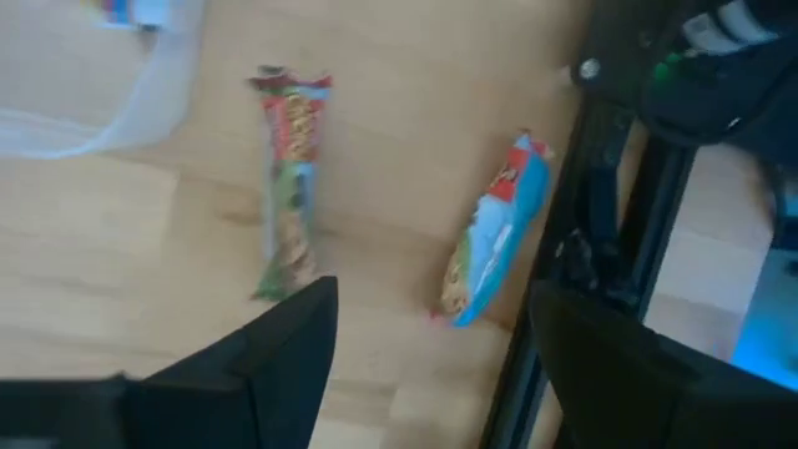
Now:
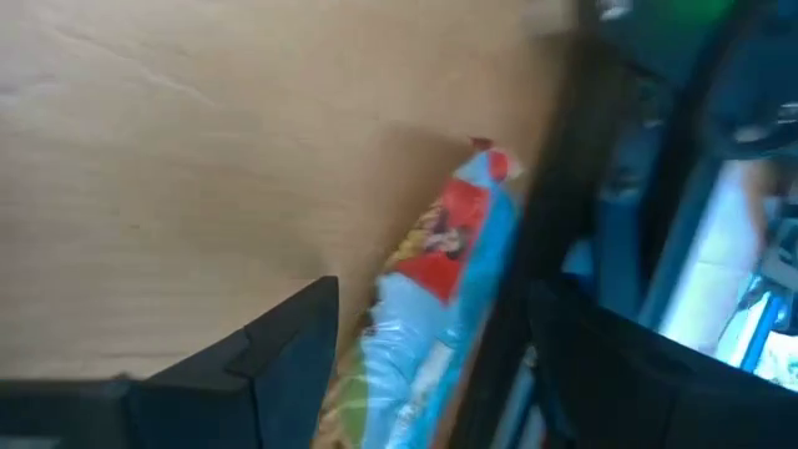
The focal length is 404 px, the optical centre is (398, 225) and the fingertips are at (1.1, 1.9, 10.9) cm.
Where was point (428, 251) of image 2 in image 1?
[500, 180]
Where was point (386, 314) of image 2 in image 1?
[480, 214]
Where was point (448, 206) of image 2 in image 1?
[510, 160]
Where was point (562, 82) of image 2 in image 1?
[577, 113]
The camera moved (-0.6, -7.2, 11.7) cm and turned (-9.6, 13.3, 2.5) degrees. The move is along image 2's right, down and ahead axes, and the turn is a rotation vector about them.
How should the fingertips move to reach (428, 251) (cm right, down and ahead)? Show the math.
Same point in image 1: (500, 180)
Lens distortion: small
Without the rotation = (500, 180) rotated by (9.6, -13.3, -2.5) degrees = (402, 109)
Disparity in y = 109 - 251 = -142 px
Pixels from centre = 109 - 225 = -116 px
Depth = (focal length * move down - pixels from centre * move ahead) / disparity = (404 * (-7.2) - (-116) * 11.7) / (-142) = (-2908.8 - (-1357.2)) / (-142) = -1551.6 / (-142) = 10.9 cm
Right of the camera = (x - centre x) * depth / focal length = (428 - 398) * 10.9 / 404 = 0.8 cm
Down from the camera = (y - centre y) * depth / focal length = (251 - 225) * 10.9 / 404 = 0.7 cm
Offset = (right, down, depth) - fingertips = (0.8, 0.7, 10.9) - (1.1, 1.9, 10.9) = (-0.3, -1.2, 0.0) cm
Between the fingers? maybe
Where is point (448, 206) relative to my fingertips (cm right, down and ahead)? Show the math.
Same point in image 1: (510, 160)
Lens distortion: small
Without the rotation = (510, 160) rotated by (9.6, -13.3, -2.5) degrees = (411, 88)
Disparity in y = 88 - 206 = -118 px
Pixels from centre = 88 - 225 = -137 px
Depth = (focal length * move down - pixels from centre * move ahead) / disparity = (404 * (-7.2) - (-137) * 11.7) / (-118) = (-2908.8 - (-1602.9)) / (-118) = -1305.9 / (-118) = 11.1 cm
Right of the camera = (x - centre x) * depth / focal length = (448 - 398) * 11.1 / 404 = 1.4 cm
Down from the camera = (y - centre y) * depth / focal length = (206 - 225) * 11.1 / 404 = -0.5 cm
Offset = (right, down, depth) - fingertips = (1.4, -0.5, 11.1) - (1.1, 1.9, 10.9) = (0.3, -2.4, 0.2) cm
Between the fingers? no
